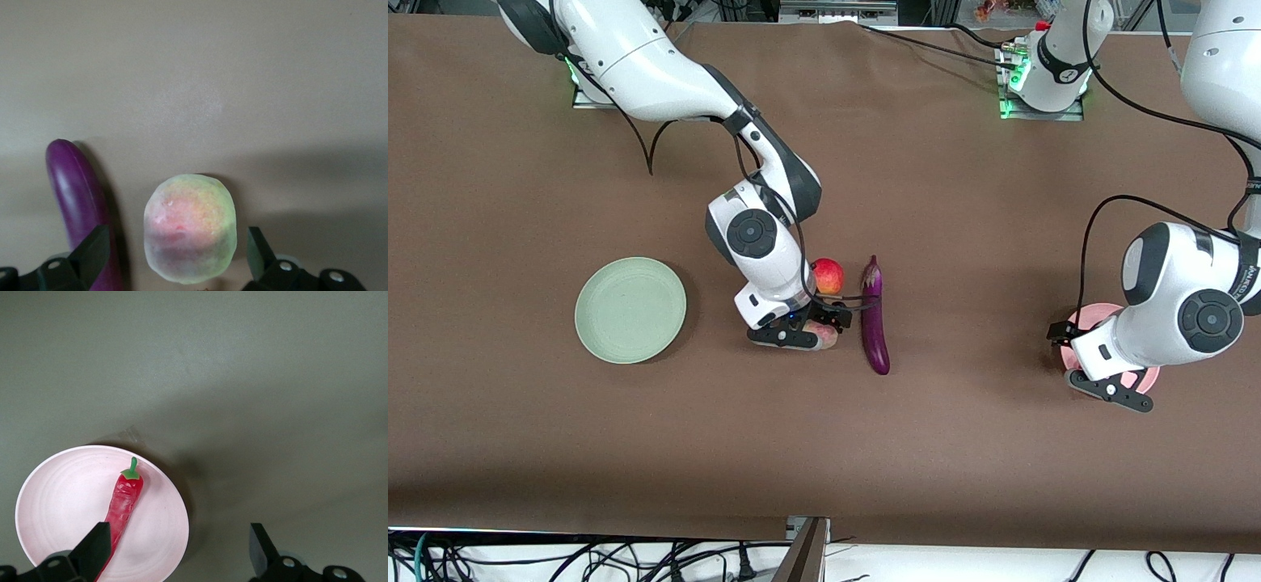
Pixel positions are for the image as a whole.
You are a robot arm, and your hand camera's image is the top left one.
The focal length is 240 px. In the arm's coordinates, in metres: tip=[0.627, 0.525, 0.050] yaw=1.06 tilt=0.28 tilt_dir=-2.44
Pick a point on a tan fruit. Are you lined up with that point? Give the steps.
Tan fruit: at (190, 228)
Spot straight below the gripper: (180, 232)
Offset right in the picture ≈ 0.009 m
Offset up in the picture ≈ 0.006 m
Picture right, in the arm's axes = (cos(yaw), sin(yaw)) = (cos(1.06), sin(1.06)) = (0.489, 0.872)
Picture up, in the arm's axes = (-sin(yaw), cos(yaw)) = (-0.872, 0.489)
Move = offset right · picture right + offset up · picture up = 0.009 · (0.489, 0.872) + 0.006 · (-0.872, 0.489) = (-0.001, 0.011) m
Target = tip + move = (0.627, 0.525) + (-0.001, 0.011) = (0.626, 0.536) m
Distance to move = √((-0.001)² + 0.011²) = 0.011 m
Lined up (within 0.02 m)? 0.011 < 0.02, so yes
